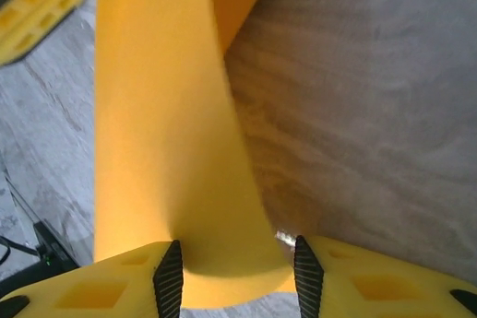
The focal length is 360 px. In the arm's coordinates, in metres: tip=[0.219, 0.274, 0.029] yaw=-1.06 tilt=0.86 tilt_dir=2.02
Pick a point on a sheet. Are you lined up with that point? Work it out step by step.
Sheet: at (168, 110)
Going straight down, the gripper lands at: (266, 235)
Gap right in the image ≈ -0.031 m
Gap up in the image ≈ 0.031 m
Image right, in the arm's axes = (cos(yaw), sin(yaw)) = (cos(-1.06), sin(-1.06)) = (0.489, -0.872)
Image up, in the arm's axes = (-sin(yaw), cos(yaw)) = (0.872, 0.489)
Move = gap right × image right + gap up × image up = -0.031 × (0.489, -0.872) + 0.031 × (0.872, 0.489) = (0.012, 0.042) m
Target = tip + move = (0.219, 0.274) + (0.012, 0.042) = (0.231, 0.316) m
Length of the move = √(0.012² + 0.042²) = 0.044 m
Lined up (within 0.02 m)? 0.044 ≥ 0.02, so no
